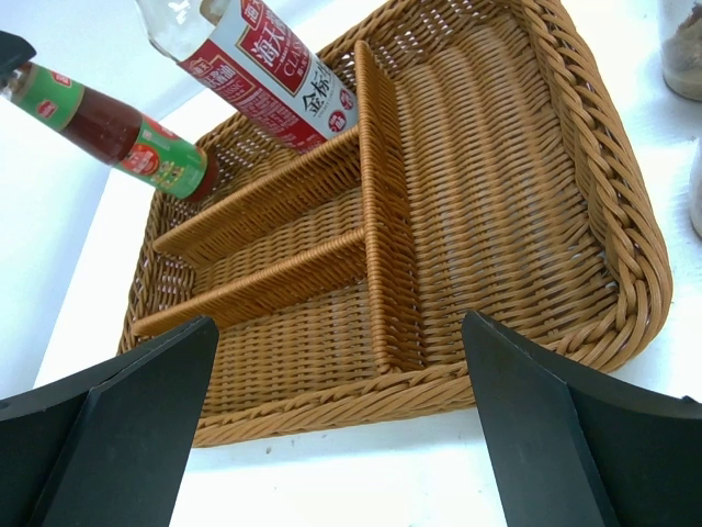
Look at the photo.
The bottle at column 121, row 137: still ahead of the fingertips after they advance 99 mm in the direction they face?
yes

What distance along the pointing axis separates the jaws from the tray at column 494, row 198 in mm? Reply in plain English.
Estimated 122 mm.

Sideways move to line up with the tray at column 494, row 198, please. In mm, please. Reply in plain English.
Roughly 93 mm to the right.

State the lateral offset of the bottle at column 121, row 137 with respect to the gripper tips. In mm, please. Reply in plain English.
Roughly 177 mm to the left.

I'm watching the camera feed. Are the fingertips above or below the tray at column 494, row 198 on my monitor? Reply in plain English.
The fingertips appear below the tray at column 494, row 198 in the picture.

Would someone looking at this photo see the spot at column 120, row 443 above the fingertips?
No.

